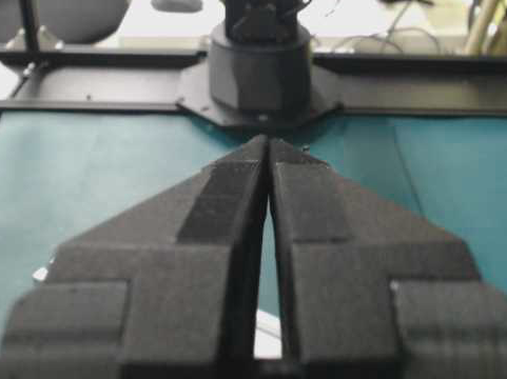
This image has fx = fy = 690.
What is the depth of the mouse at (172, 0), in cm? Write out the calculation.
True span ≈ 9.1 cm
Opposite edges: (152, 0), (201, 0)
Apparent span = 201 − 152 = 49 px
Depth = focal length × true span ÷ apparent span = 690 × 9.1 ÷ 49 = 128.1 cm
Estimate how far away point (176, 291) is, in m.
0.073
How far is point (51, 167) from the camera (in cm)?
69.5
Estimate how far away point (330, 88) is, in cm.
82.1
